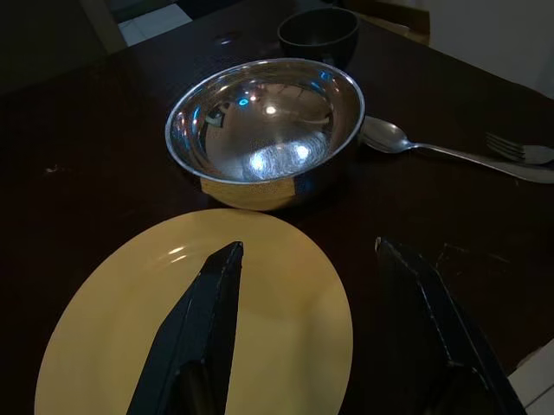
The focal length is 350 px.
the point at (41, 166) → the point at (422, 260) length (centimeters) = 45.8
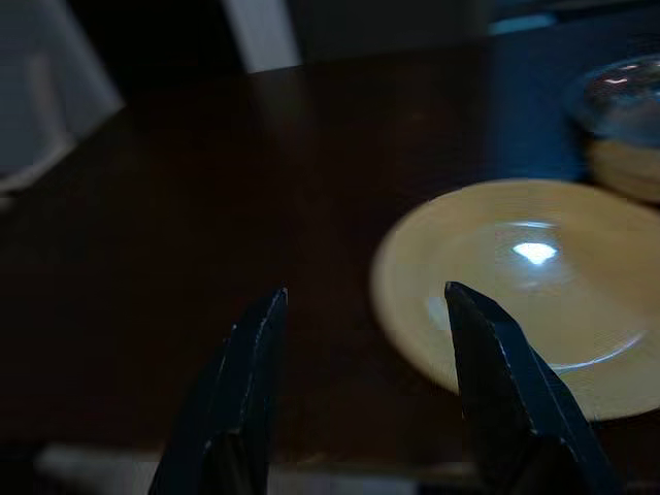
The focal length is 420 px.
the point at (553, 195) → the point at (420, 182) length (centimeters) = 11.5
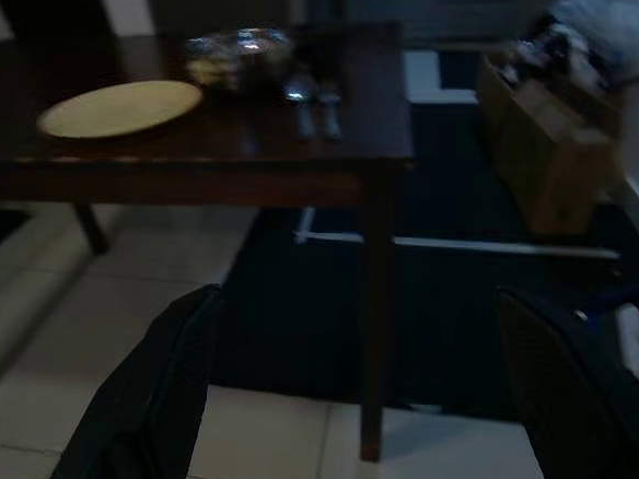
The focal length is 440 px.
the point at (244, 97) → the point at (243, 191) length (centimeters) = 19.6
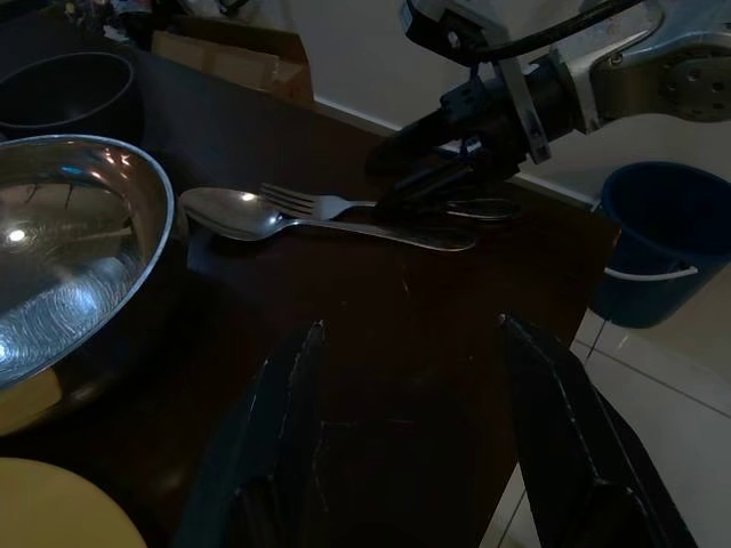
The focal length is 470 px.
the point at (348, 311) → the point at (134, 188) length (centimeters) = 13.5
